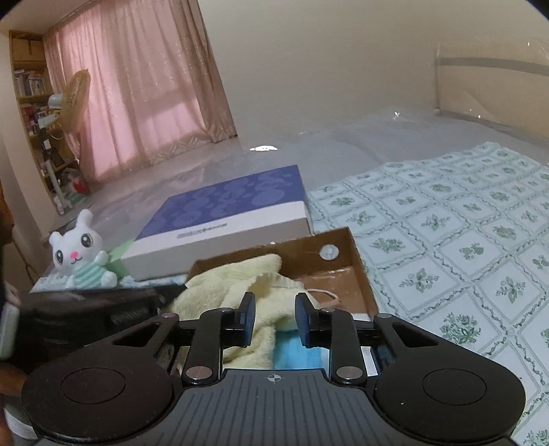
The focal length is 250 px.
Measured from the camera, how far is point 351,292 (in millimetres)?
301

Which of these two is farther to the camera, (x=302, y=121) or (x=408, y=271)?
(x=302, y=121)

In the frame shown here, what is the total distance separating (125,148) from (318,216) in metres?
1.909

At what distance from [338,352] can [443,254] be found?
1.039ft

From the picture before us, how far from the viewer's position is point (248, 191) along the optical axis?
1.701ft

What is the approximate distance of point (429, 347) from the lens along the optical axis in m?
0.061

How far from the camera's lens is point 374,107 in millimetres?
1155

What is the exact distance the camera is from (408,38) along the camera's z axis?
0.962 m

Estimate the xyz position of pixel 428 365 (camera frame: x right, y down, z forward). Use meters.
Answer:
(0.041, 0.034, 0.053)

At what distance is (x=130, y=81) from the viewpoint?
1480 millimetres

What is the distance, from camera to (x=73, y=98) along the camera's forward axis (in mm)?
1042

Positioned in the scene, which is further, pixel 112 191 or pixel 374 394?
pixel 112 191

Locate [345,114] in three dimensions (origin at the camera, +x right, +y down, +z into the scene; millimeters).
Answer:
(364, -620, 1161)

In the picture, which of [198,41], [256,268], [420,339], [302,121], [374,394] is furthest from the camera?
[198,41]

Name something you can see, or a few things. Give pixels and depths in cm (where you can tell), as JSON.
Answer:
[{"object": "white bunny plush", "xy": [81, 256], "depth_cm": 39.9}, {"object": "yellow towel", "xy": [240, 292]}, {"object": "green block", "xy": [118, 259], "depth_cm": 45.5}, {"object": "green floral sheet", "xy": [446, 240], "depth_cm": 31.6}, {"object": "blue face mask", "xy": [295, 353], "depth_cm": 22.0}, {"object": "brown cardboard box", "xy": [357, 271]}]

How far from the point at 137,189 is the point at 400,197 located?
124.3 centimetres

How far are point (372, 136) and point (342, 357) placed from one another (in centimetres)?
95.7

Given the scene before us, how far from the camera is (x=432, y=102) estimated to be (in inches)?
45.80
